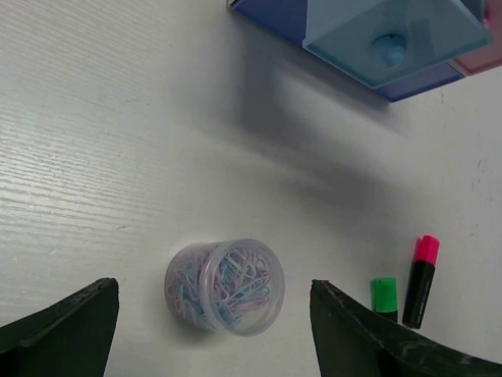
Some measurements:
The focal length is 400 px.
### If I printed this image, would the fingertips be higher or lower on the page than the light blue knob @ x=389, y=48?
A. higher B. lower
B

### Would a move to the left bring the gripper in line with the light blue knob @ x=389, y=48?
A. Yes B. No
B

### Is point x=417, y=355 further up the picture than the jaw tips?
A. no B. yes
A

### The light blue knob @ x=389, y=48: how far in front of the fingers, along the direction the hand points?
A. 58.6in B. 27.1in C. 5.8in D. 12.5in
C

